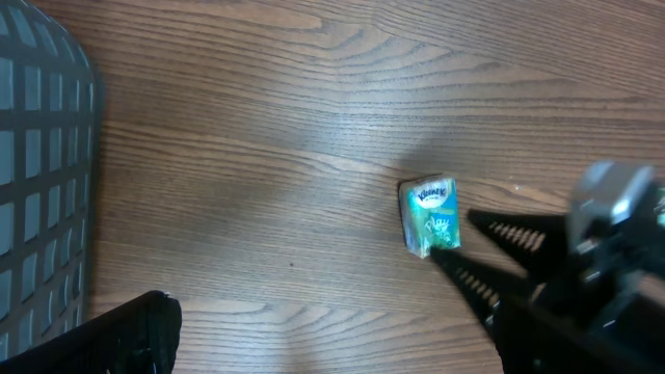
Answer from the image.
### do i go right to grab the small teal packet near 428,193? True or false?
True.

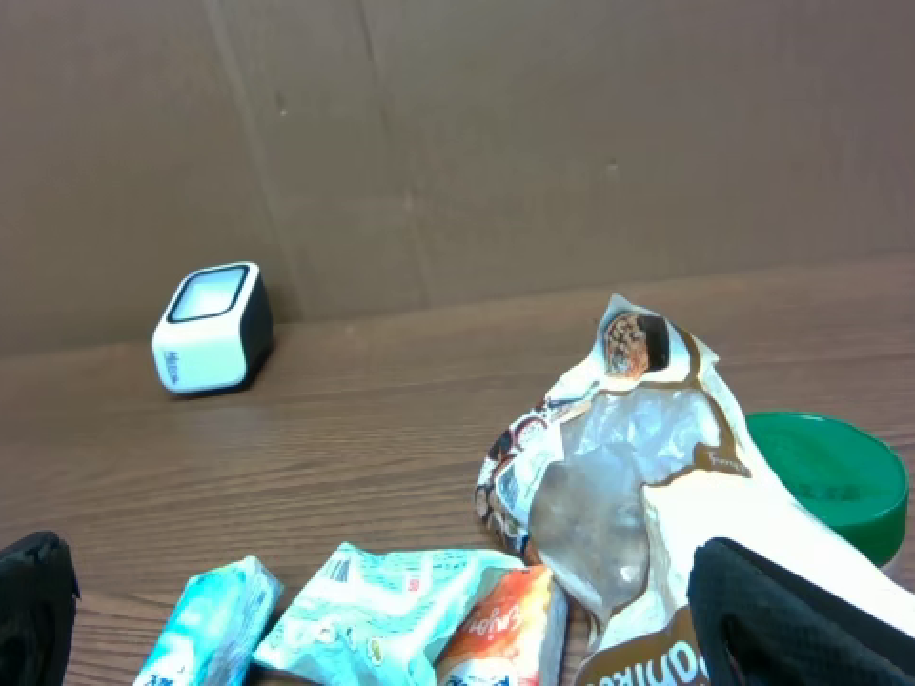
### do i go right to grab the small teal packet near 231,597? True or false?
False.

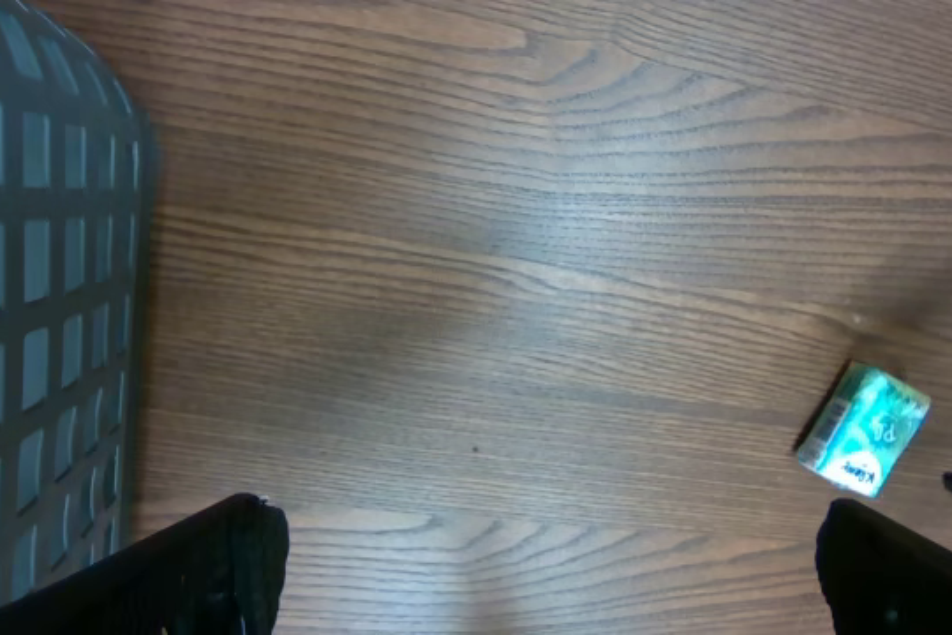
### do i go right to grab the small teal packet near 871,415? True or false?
True.

